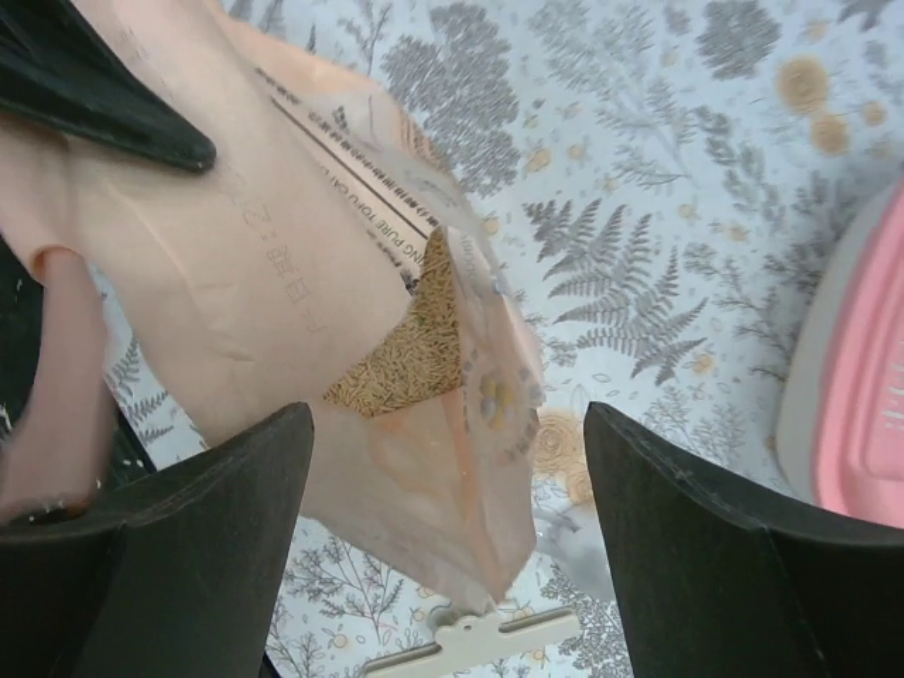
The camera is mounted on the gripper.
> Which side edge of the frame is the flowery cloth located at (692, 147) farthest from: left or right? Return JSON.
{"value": "left"}
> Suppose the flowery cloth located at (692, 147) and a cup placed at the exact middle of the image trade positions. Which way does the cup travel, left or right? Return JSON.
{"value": "right"}
